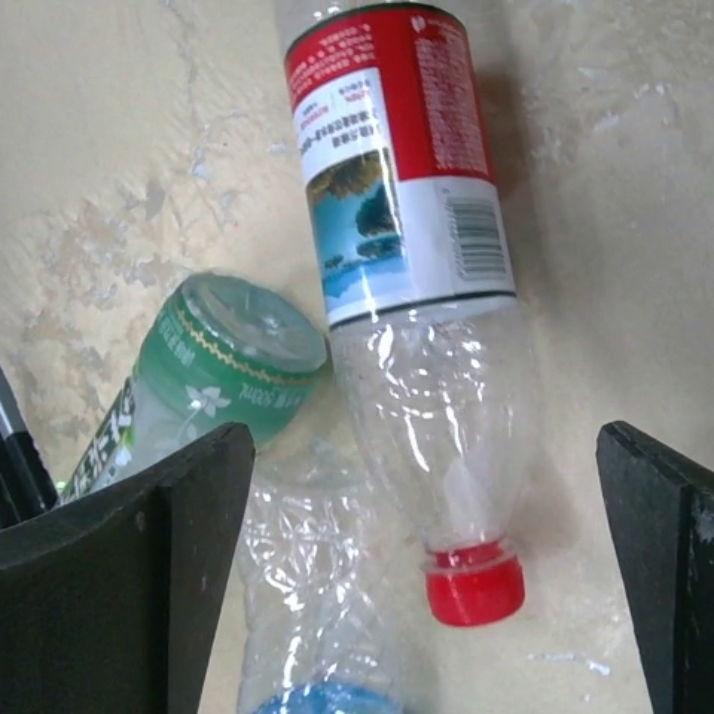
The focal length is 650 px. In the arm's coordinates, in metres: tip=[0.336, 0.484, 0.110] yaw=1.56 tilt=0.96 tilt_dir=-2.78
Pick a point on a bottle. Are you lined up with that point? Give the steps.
Bottle: at (429, 326)
Spot straight below the gripper: (511, 412)
Offset right in the image: about -0.018 m
Offset up in the image: about 0.027 m
Image right, in the arm's axes = (cos(yaw), sin(yaw)) = (cos(1.56), sin(1.56)) = (0.011, 1.000)
Image up, in the arm's axes = (-sin(yaw), cos(yaw)) = (-1.000, 0.011)
Move = offset right * image right + offset up * image up = -0.018 * (0.011, 1.000) + 0.027 * (-1.000, 0.011) = (-0.027, -0.018) m
Target = tip + move = (0.336, 0.484) + (-0.027, -0.018) = (0.309, 0.466) m
Distance to move = sqrt((-0.027)^2 + (-0.018)^2) = 0.032 m
Lined up (within 0.02 m)? 0.032 >= 0.02, so no
